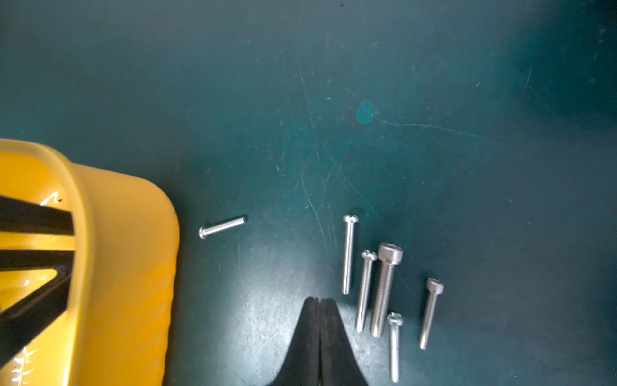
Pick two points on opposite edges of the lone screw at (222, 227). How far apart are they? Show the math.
Real size: about 3.7 cm
Endpoints: (198, 234), (246, 221)
Apparent size = sqrt((246 - 198)^2 + (234 - 221)^2) = 50 px
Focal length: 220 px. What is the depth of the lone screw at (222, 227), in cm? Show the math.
Distance = focal length * real size / apparent size = 220 * 3.7 / 50 = 16.3 cm
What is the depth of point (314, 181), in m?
0.14
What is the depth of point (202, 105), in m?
0.16
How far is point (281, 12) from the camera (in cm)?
15.9
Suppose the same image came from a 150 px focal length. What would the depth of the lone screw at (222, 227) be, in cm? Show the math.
Distance = focal length * real size / apparent size = 150 * 3.7 / 50 = 11.1 cm
